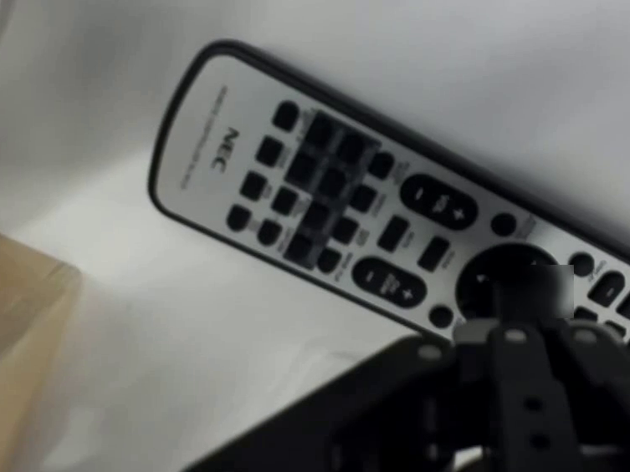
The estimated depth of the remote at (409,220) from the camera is 17 centimetres.
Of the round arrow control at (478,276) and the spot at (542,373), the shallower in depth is the spot at (542,373).
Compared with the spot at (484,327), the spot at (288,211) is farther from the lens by 3 centimetres.
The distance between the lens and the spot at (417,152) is 16 centimetres.
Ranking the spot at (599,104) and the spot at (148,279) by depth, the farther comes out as the spot at (148,279).
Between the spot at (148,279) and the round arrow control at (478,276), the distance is 10 centimetres.
